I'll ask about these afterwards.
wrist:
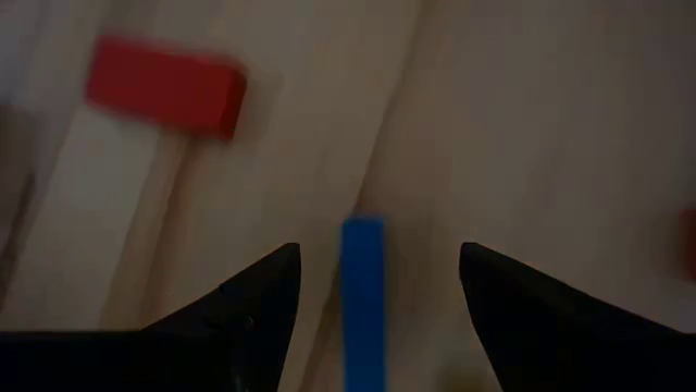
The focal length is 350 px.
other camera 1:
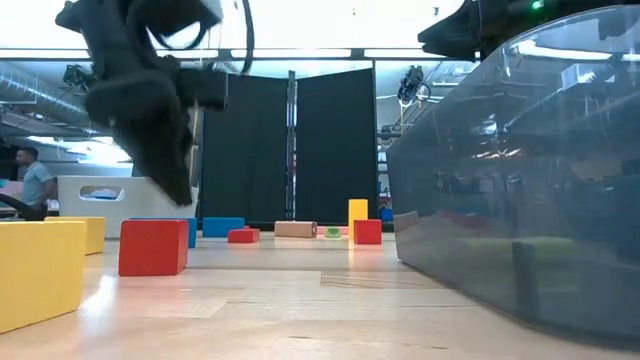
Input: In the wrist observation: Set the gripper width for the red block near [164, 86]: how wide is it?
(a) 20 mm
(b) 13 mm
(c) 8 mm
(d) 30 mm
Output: (d) 30 mm
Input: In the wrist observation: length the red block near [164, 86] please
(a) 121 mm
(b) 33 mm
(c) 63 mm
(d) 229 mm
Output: (c) 63 mm
